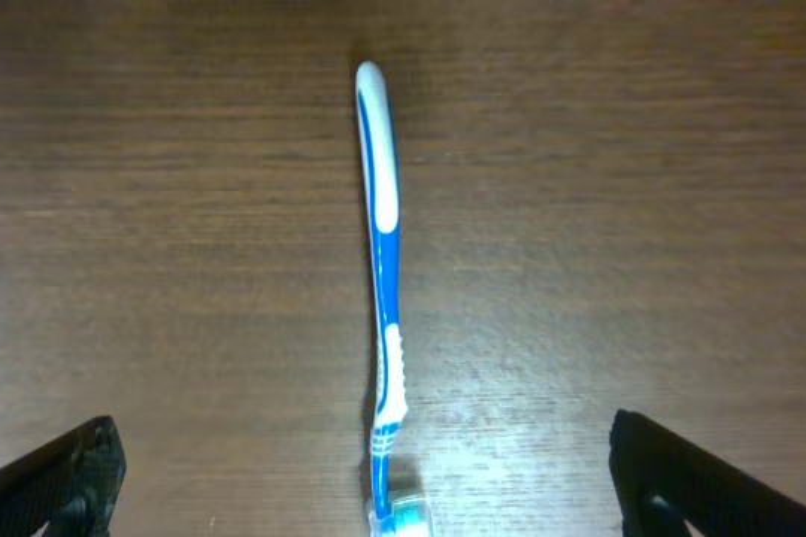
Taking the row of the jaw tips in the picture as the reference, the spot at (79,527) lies below it.
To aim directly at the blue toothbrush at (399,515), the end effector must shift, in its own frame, down.
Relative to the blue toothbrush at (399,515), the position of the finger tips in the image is higher.
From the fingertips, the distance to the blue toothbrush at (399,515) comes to 104 mm.
